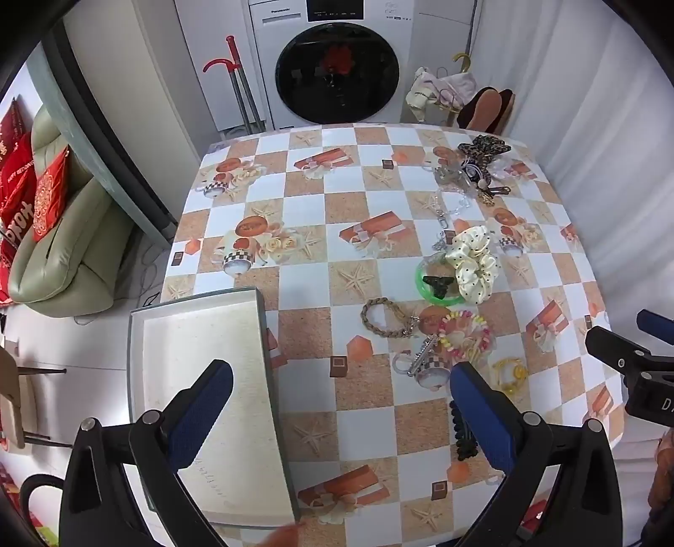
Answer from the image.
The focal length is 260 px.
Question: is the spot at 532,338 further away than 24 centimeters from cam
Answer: yep

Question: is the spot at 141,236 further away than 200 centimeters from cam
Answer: nope

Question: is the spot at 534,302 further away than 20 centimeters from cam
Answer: yep

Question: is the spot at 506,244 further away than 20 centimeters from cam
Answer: yep

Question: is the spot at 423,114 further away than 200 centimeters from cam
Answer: nope

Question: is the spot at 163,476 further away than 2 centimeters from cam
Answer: yep

